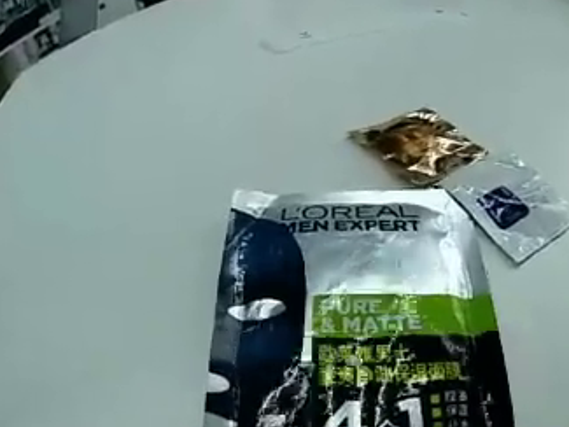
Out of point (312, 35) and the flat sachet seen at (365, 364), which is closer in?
Of point (312, 35) and the flat sachet seen at (365, 364), the shallower in depth is the flat sachet seen at (365, 364).
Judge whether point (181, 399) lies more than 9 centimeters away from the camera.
Yes.
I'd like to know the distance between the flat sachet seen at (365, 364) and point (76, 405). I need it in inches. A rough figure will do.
The segment joining the flat sachet seen at (365, 364) and point (76, 405) has a length of 5 inches.
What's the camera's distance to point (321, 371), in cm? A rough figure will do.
The distance from the camera to point (321, 371) is 13 centimeters.
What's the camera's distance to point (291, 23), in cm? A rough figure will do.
Point (291, 23) sits 42 centimeters from the camera.
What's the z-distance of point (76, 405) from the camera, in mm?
Point (76, 405) sits 134 millimeters from the camera.
